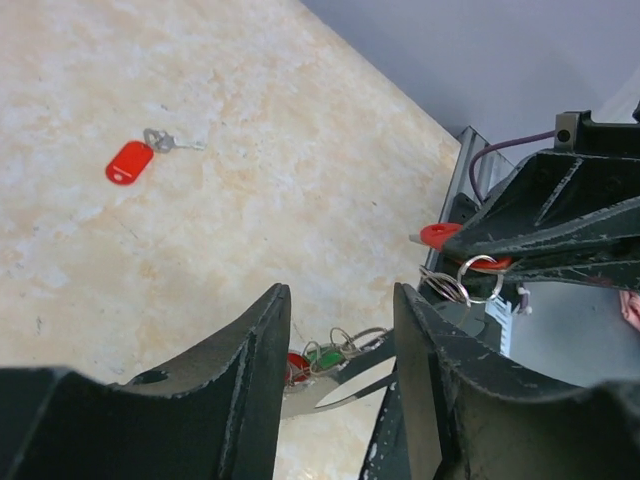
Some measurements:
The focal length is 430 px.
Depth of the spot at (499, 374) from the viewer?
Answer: about 0.075 m
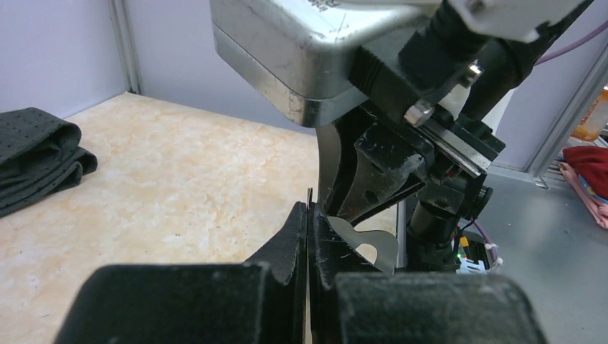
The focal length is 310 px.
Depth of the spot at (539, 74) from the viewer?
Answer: about 0.598 m
